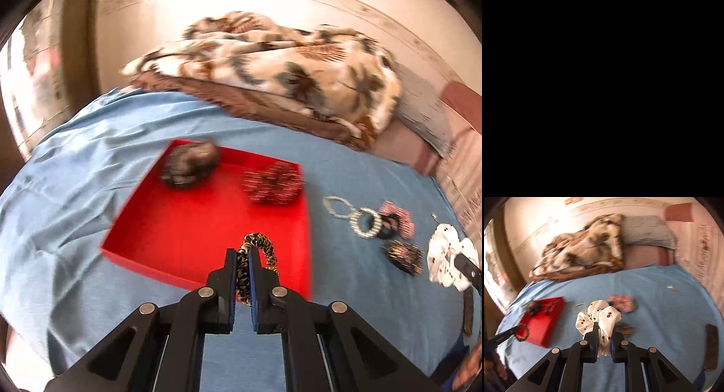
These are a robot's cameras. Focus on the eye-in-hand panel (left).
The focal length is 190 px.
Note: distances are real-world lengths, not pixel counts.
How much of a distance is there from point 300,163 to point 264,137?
11.2 centimetres

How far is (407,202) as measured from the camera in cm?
36.5

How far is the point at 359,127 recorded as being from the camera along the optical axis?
486 mm

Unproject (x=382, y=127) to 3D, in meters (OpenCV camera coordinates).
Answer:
(0.418, -0.210, 0.426)

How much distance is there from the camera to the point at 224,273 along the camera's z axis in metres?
0.094

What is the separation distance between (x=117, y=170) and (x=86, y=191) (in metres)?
0.072

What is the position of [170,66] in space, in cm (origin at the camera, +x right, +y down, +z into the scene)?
(-21.4, -39.7, 45.9)

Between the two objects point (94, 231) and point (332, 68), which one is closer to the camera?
point (94, 231)

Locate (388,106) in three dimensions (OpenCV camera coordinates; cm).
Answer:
(41.4, -26.0, 37.6)

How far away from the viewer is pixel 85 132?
37.6 cm

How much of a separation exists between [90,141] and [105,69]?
2.737 ft

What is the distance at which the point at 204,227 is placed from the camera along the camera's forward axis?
24.7 cm

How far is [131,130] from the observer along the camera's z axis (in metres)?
0.381

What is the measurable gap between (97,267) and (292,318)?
0.764ft

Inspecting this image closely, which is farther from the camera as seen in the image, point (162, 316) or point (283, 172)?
point (283, 172)

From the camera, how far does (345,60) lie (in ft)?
1.225

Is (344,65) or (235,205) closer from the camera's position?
(235,205)

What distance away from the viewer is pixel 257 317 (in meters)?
0.068

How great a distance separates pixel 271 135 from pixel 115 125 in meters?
0.418

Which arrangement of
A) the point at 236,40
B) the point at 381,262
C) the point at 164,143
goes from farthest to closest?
the point at 236,40 > the point at 164,143 > the point at 381,262

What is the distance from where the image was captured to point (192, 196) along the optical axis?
0.280m

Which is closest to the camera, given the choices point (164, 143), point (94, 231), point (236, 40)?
point (94, 231)

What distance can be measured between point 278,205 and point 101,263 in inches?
10.45
